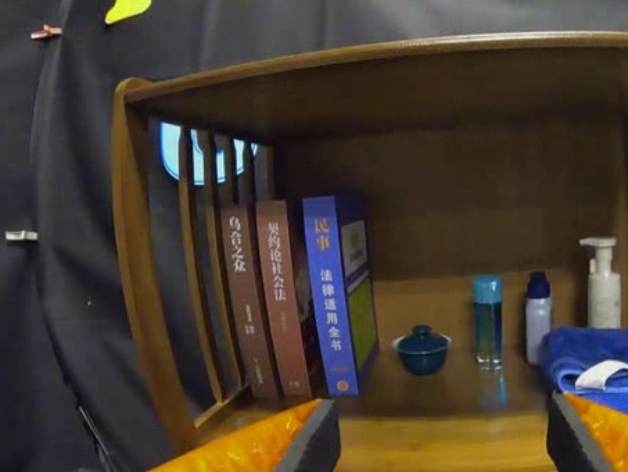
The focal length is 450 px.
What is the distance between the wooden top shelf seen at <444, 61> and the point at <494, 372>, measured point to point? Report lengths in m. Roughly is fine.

0.45 meters

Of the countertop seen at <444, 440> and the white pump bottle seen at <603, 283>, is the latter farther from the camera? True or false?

True

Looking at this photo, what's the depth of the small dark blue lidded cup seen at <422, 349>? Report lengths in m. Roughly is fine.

0.56 meters

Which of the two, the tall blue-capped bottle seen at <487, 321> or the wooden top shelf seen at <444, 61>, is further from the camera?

The tall blue-capped bottle

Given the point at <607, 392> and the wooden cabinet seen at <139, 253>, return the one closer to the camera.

The point at <607, 392>

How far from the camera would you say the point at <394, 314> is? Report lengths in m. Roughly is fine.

0.70 meters

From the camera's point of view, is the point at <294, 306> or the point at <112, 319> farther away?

The point at <112, 319>

